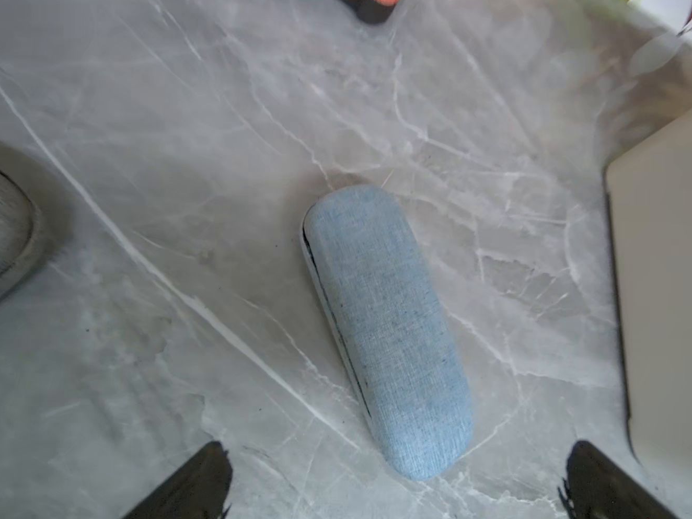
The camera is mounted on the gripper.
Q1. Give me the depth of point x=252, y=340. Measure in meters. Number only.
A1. 0.205

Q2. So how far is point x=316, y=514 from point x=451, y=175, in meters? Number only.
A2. 0.228

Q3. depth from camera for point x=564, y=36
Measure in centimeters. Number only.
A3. 35.8

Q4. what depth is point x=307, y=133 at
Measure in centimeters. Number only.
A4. 24.4

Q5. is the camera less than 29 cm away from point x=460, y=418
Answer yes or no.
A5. Yes

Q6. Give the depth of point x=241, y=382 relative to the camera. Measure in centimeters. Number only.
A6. 19.8

